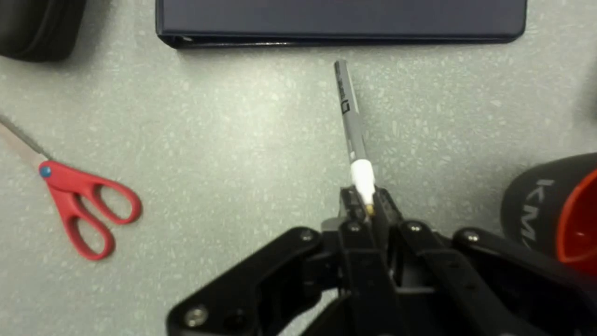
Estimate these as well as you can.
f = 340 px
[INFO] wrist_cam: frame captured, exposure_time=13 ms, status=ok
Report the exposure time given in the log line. 13 ms
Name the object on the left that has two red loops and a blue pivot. scissors
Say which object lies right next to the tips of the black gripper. the grey and white pen
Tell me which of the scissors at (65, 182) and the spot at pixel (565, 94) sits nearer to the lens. spot at pixel (565, 94)
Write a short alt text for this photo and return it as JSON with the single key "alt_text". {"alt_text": "A black robot gripper at the tip of a grey and white pen on a speckled grey surface, with red-handled scissors, a dark binder-like object and a black cup with a red interior nearby."}
